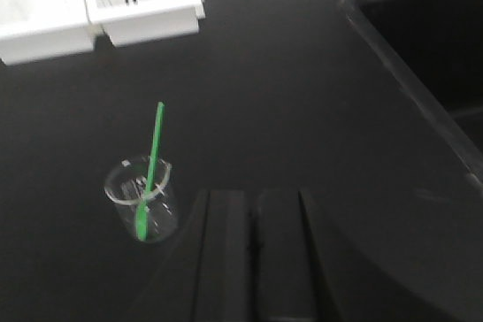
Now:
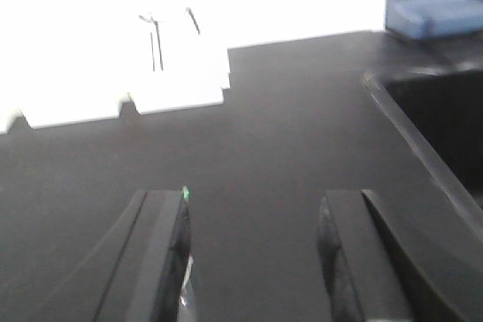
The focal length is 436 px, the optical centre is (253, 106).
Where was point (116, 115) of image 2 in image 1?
[91, 49]
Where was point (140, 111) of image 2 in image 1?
[115, 44]
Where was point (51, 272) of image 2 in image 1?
[39, 193]
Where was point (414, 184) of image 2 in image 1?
[385, 95]
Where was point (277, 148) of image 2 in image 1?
[253, 70]
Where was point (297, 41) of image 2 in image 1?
out of view
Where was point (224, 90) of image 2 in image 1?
[199, 20]
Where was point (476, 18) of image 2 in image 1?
out of view
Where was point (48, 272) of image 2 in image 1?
[36, 192]
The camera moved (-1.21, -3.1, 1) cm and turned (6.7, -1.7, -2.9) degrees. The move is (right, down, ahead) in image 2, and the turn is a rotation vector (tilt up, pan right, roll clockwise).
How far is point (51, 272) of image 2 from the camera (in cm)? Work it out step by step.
Match in image 1: (39, 193)
Lens distortion: small
Without the rotation = (39, 193) rotated by (-6.7, 1.7, 2.9) degrees = (43, 235)
Parallax in y = 235 - 272 = -37 px
Pixels from centre = 235 - 106 = 129 px
Depth = (focal length * move down - pixels from centre * move ahead) / parallax = (436 * (-3.1) - 129 * 1) / (-37) = (-1351.6 - 129) / (-37) = -1480.6 / (-37) = 40.0 cm
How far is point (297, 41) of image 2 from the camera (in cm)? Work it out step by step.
Match in image 1: out of view, so can't triangulate
Depth ~ 82.7 cm
